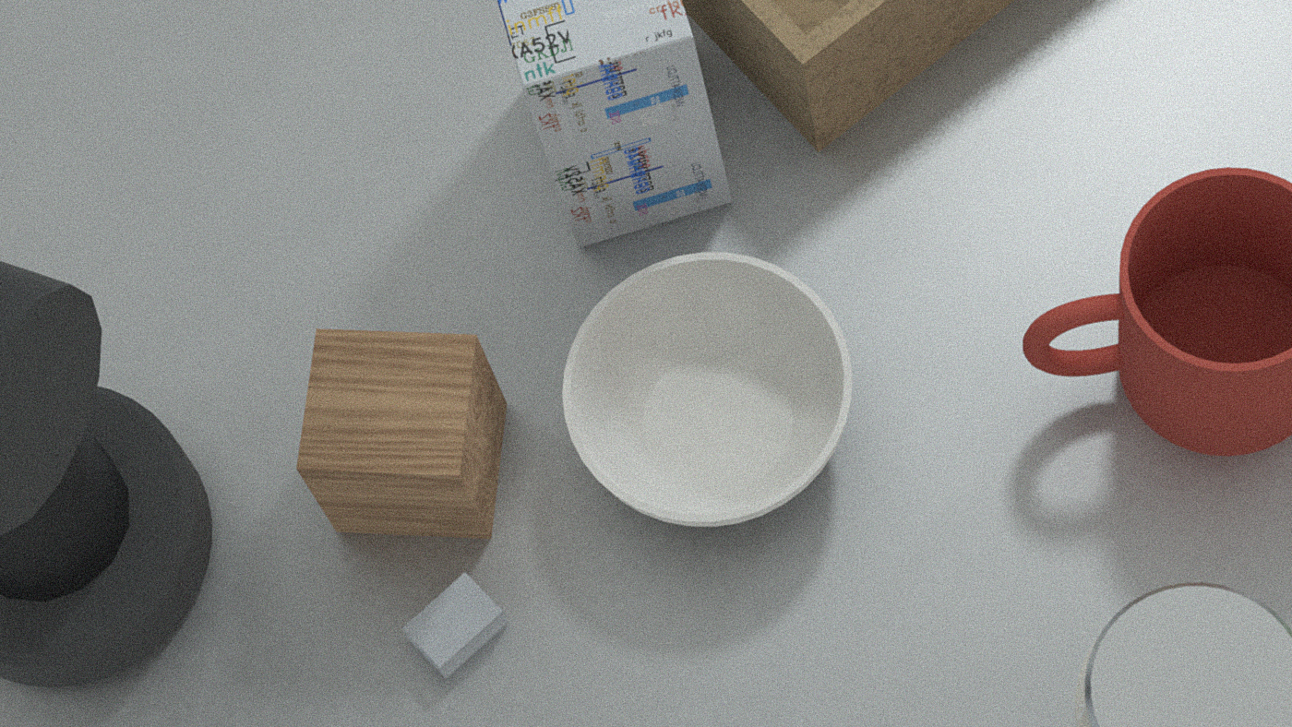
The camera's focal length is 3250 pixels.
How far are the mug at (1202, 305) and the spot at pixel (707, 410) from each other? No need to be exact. 0.2 meters
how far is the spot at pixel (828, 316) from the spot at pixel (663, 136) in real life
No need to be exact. 0.1 meters
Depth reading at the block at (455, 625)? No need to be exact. 1.2 meters
